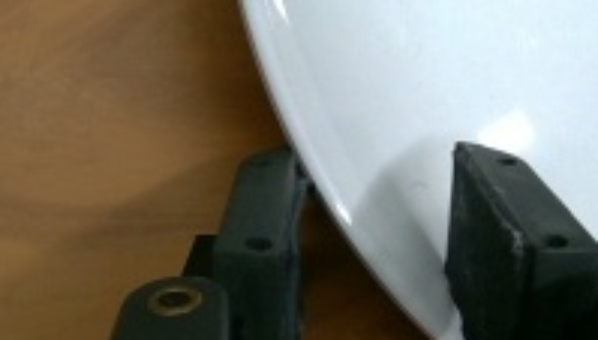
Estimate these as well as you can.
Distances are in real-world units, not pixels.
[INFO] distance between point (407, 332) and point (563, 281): 2.1 inches
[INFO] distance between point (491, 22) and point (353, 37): 1.2 inches
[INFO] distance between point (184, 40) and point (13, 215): 1.7 inches
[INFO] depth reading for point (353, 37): 4.3 inches
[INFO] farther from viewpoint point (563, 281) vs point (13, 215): point (13, 215)
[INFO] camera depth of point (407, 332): 4.8 inches
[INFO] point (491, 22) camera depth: 4.9 inches
